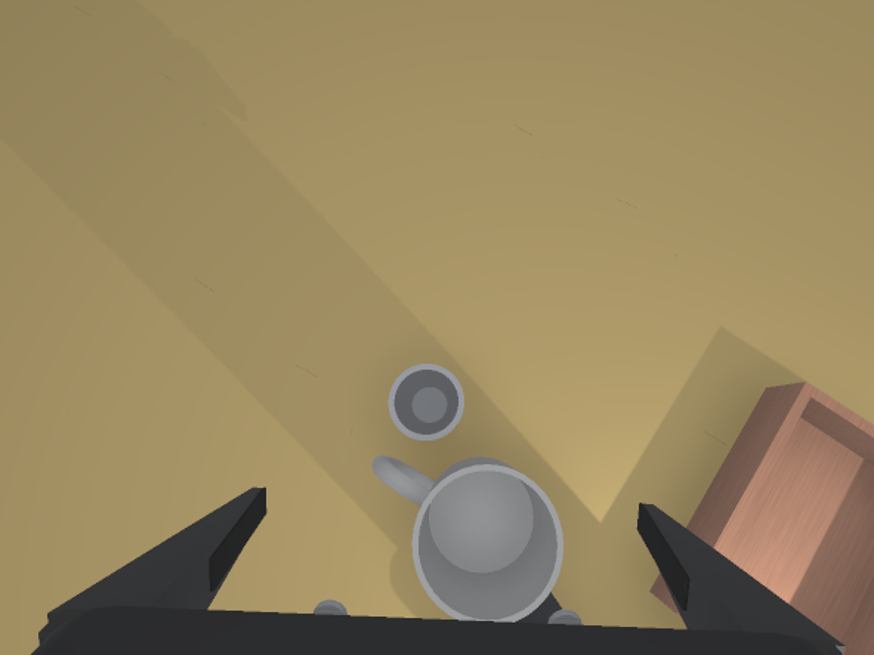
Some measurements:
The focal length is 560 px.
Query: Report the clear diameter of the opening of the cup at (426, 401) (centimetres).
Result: 4.0
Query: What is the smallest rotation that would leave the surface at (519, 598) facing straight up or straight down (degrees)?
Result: 90
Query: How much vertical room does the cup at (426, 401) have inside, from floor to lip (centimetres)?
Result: 3.7
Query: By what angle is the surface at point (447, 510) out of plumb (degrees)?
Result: 90
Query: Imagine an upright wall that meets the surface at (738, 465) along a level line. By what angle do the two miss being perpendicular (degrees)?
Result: 90
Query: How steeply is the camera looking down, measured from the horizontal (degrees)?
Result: 79
